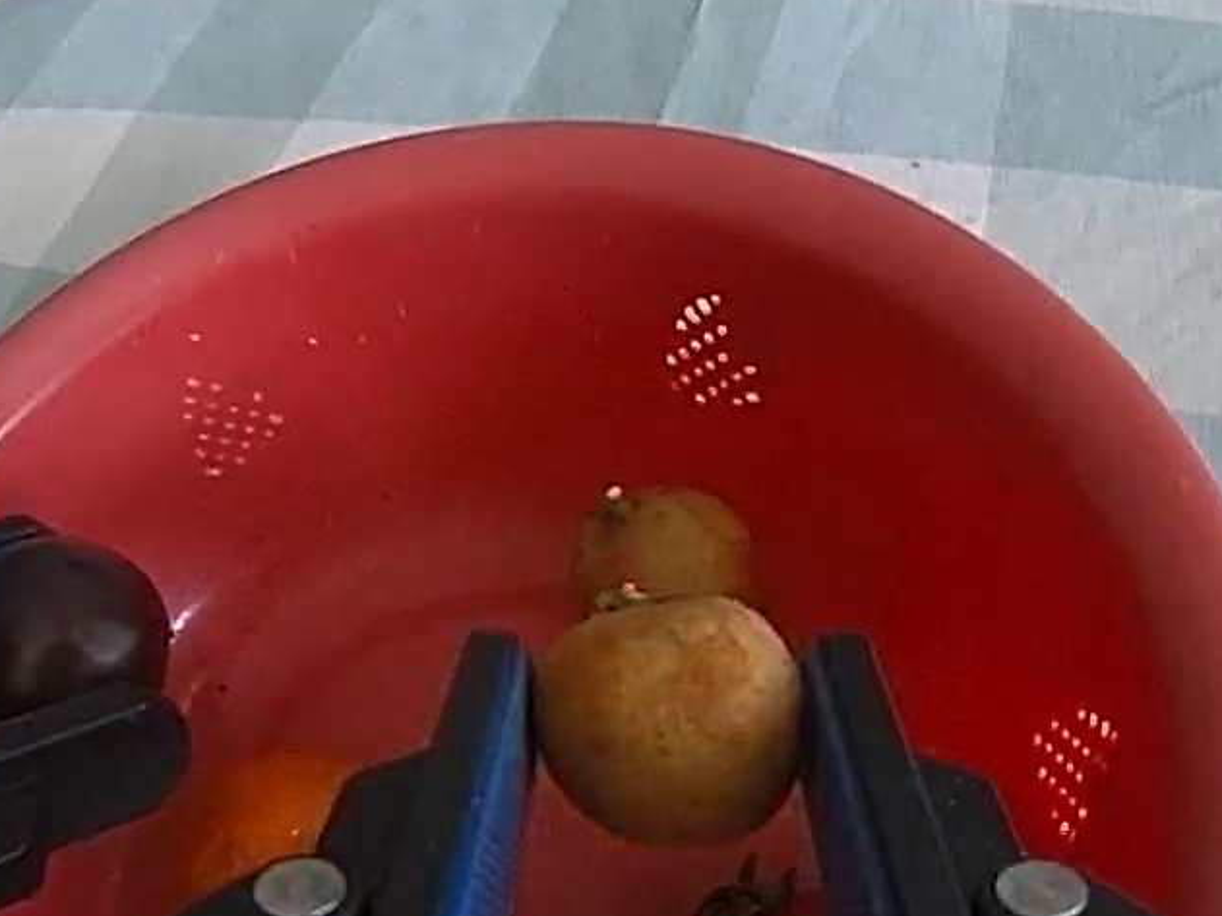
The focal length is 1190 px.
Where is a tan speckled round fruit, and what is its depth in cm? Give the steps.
Location: (672, 698)
Opposite edges: (667, 599), (667, 845)
Size in the image = 845 - 599 = 246 px
True size ≈ 2.4 cm
Distance = focal length * true size / size in the image = 1190 * 2.4 / 246 = 11.6 cm
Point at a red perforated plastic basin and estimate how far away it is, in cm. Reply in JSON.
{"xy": [349, 399], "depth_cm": 18.9}
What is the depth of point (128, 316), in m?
0.171
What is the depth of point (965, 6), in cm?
25.7
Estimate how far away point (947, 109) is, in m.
0.239
